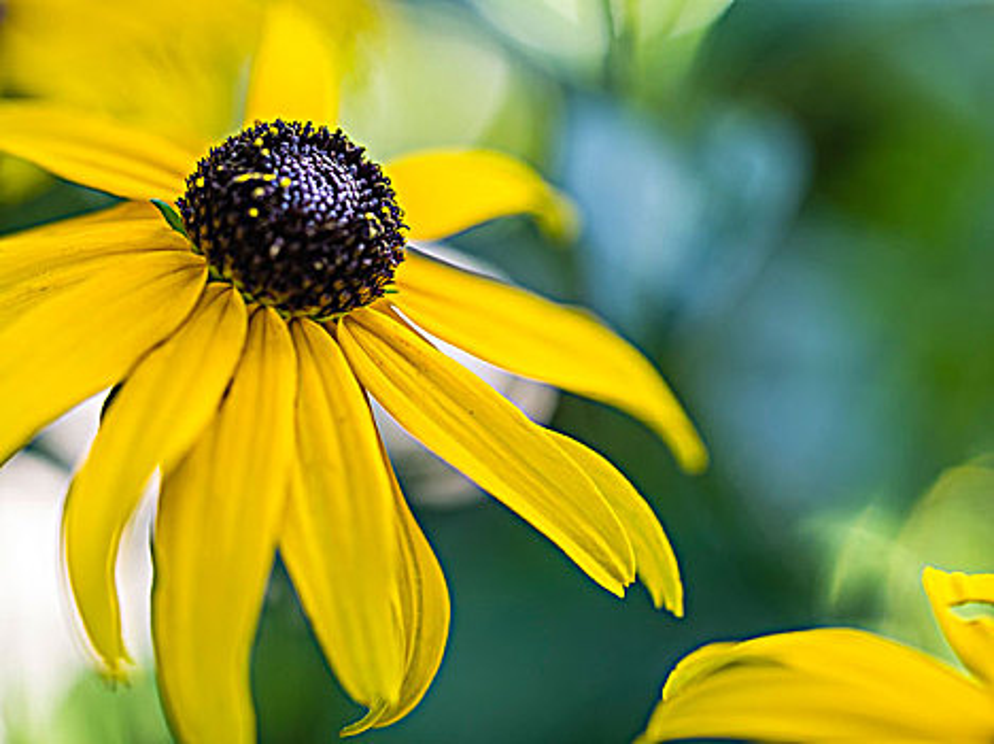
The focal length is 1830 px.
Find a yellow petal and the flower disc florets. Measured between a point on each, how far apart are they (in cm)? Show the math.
Yellow petal: at (345, 526), depth ≈ 11.8 cm
Flower disc florets: at (296, 220), depth ≈ 13.4 cm
Offset in the image plane ≈ 2.2 cm
Depth offset = 13.4 - 11.8 = 1.6 cm
Distance = sqrt(offset in the image plane^2 + depth offset^2) = sqrt(2.2^2 + 1.6^2) = 2.7 cm
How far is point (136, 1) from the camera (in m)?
0.169
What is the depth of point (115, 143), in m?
0.140
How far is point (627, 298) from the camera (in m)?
0.169
